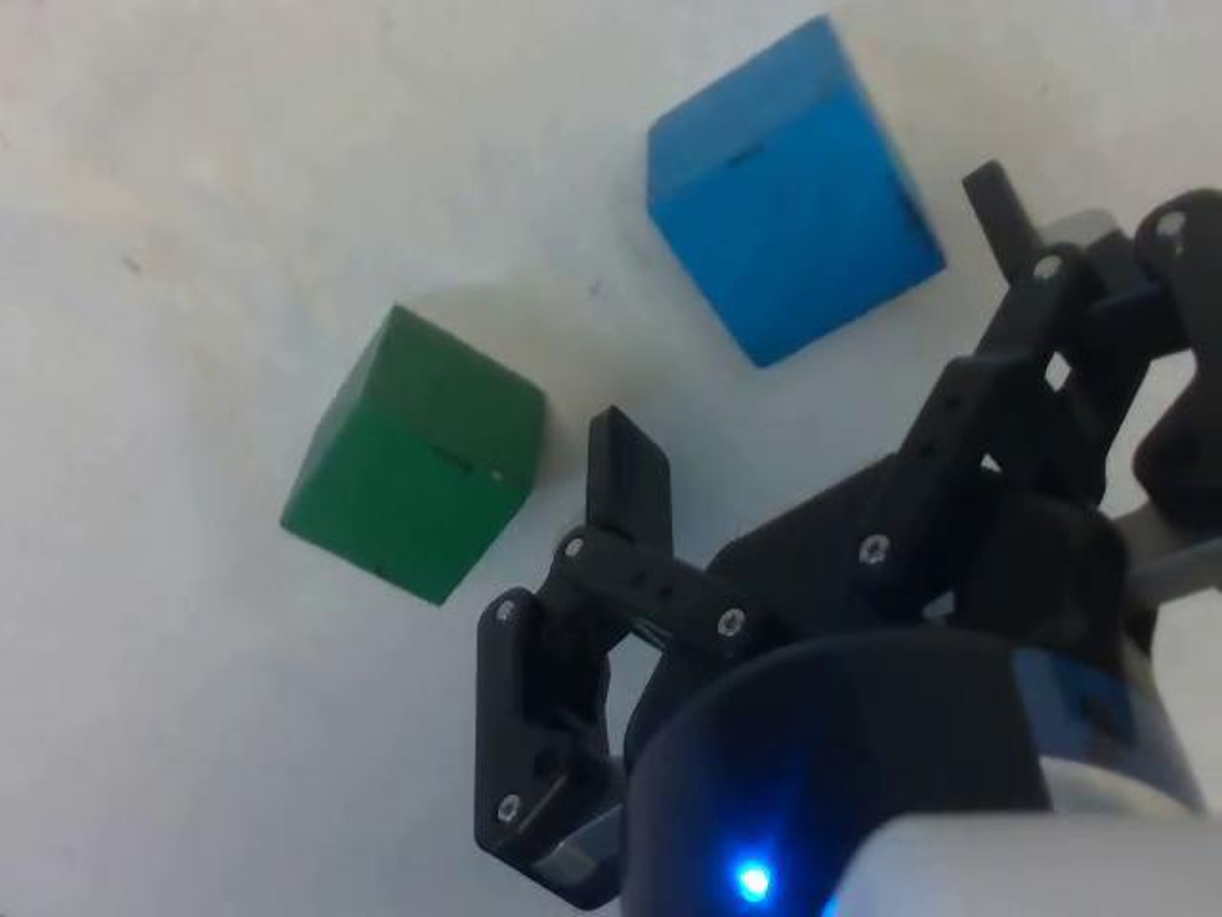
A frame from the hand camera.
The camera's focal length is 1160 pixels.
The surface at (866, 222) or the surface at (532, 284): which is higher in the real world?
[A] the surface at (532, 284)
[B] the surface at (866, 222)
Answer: [B] the surface at (866, 222)
